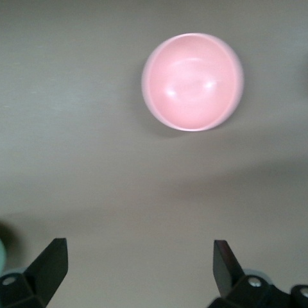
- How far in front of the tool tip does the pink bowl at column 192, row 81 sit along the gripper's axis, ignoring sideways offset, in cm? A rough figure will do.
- About 25 cm, forward only.
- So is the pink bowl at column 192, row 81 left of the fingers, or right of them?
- Right, judging by the image.
